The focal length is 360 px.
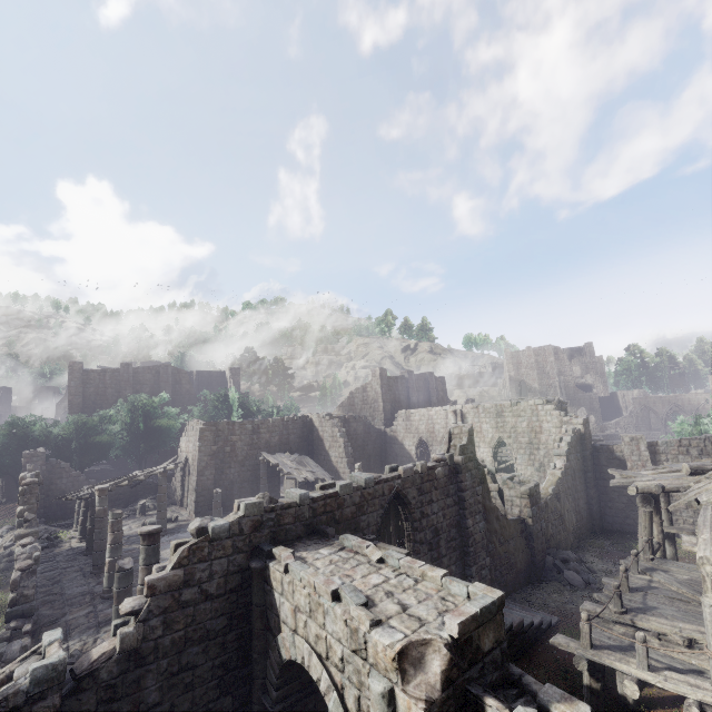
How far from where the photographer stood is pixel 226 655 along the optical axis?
820 centimetres

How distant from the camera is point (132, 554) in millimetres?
19172

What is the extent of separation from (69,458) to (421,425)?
33150 mm

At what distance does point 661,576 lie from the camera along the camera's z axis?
11.8 metres

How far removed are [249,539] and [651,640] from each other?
34.8 feet

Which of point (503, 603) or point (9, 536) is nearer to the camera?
point (503, 603)

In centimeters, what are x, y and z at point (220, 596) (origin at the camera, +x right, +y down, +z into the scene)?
(-316, 563, 833)

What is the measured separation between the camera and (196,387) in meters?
56.2

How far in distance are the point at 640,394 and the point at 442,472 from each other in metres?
69.6

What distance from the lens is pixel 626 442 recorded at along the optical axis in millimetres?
24047

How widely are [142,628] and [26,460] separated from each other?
29352mm

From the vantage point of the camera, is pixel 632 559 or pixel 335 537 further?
pixel 632 559

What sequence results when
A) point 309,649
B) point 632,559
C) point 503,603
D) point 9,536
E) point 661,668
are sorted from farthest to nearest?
point 9,536 → point 632,559 → point 661,668 → point 309,649 → point 503,603

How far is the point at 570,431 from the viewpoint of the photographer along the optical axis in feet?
79.8

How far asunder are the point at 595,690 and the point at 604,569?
502 inches

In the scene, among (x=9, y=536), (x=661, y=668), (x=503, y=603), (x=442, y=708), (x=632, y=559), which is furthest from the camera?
(x=9, y=536)

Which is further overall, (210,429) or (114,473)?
(114,473)

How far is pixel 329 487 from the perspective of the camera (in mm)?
11289

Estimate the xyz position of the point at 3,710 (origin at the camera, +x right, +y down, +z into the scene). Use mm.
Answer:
(-5629, 5665, 5691)

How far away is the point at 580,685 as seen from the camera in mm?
10539

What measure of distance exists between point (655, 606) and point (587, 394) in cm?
7445

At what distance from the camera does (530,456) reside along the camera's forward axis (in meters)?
27.7

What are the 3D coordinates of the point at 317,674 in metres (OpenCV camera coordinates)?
(-0.69, 5.76, 6.43)
